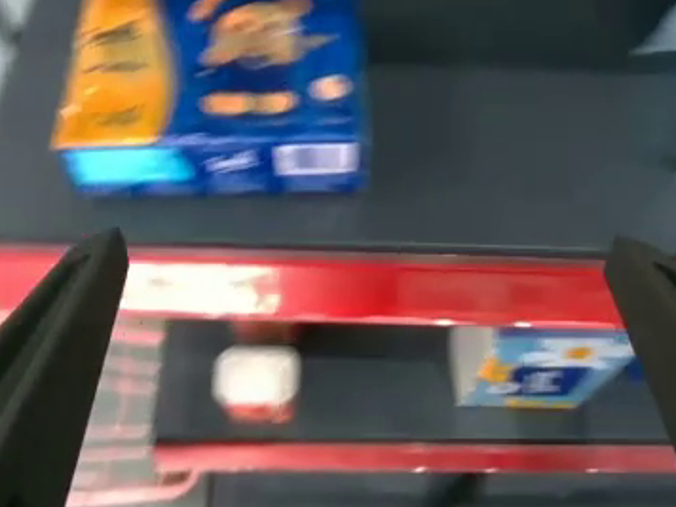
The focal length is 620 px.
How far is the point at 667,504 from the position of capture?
3.461 feet

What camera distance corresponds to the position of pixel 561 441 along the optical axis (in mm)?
729

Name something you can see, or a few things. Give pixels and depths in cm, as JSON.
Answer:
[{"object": "small jar", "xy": [257, 380], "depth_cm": 67.5}, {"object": "carton", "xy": [534, 363], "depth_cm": 61.7}, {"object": "blue box", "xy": [215, 75], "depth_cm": 35.0}]

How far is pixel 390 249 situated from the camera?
359 mm

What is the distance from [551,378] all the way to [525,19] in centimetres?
36.8

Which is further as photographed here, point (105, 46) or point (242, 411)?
point (242, 411)

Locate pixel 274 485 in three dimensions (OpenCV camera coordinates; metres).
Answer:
(-0.115, 0.406, 1.079)

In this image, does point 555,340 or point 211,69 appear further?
point 555,340

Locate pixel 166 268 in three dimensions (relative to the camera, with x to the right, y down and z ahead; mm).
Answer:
(-101, 9, 360)

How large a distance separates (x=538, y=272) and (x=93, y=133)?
253mm

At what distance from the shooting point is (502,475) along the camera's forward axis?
1.085 meters

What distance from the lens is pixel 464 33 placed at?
449 millimetres

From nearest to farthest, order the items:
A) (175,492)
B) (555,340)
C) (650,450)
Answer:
(555,340) → (650,450) → (175,492)

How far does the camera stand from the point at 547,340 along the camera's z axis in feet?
1.899

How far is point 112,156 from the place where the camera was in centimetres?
33.9

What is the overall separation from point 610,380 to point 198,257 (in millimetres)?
596

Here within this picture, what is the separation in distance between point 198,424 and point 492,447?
34.6cm

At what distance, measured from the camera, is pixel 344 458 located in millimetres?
734
